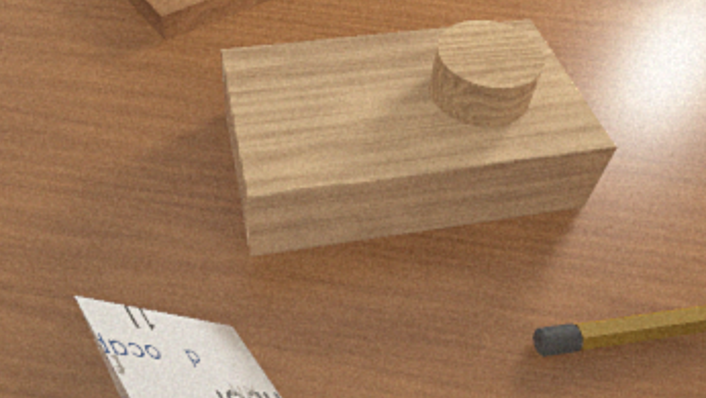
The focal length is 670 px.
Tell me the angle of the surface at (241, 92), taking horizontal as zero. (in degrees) 1°.
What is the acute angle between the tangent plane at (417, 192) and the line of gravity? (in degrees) 0°.
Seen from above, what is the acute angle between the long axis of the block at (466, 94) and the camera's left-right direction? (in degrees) 14°.
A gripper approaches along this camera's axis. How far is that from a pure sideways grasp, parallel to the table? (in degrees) 51°.
